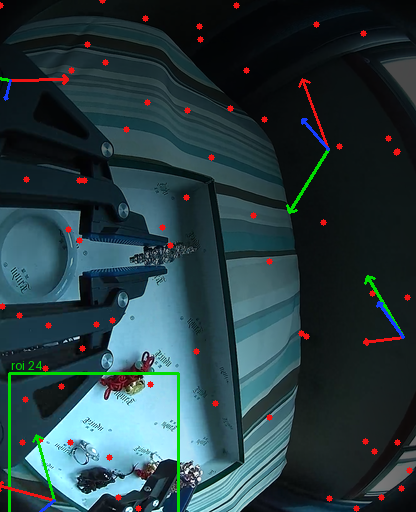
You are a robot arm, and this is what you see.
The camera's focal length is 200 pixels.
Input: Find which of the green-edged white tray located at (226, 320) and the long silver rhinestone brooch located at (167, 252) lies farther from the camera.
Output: The green-edged white tray.
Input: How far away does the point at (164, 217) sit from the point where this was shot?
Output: 6.4 in.
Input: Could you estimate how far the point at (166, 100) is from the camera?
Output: 7.1 in.
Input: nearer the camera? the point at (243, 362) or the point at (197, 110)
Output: The point at (243, 362).
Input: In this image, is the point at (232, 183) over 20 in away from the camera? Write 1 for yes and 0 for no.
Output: 0
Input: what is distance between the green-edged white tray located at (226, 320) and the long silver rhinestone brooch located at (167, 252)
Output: 2.9 in.
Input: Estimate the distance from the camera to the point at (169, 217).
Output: 6.6 in.
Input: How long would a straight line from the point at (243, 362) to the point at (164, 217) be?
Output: 7.0 in.
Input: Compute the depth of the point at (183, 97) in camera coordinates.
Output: 8.7 in.
